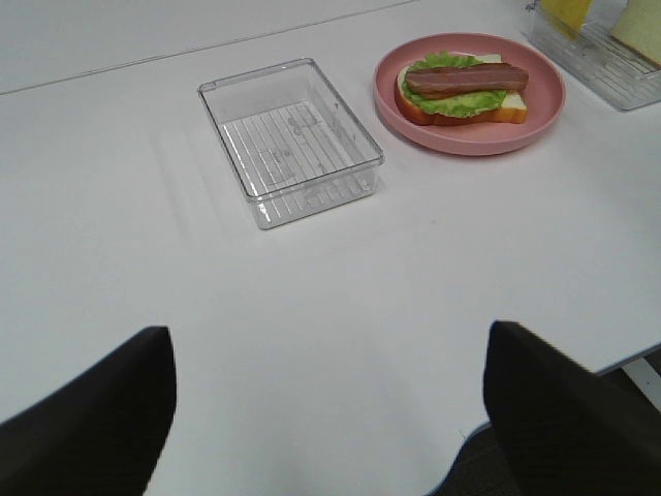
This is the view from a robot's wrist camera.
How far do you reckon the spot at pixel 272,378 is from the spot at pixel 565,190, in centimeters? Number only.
33.3
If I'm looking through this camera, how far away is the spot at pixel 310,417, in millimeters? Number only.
358
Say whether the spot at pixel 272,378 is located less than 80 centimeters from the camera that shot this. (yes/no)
Yes
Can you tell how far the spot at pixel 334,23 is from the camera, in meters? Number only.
0.729
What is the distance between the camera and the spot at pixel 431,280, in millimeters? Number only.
434
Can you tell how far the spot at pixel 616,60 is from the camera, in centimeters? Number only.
59.1
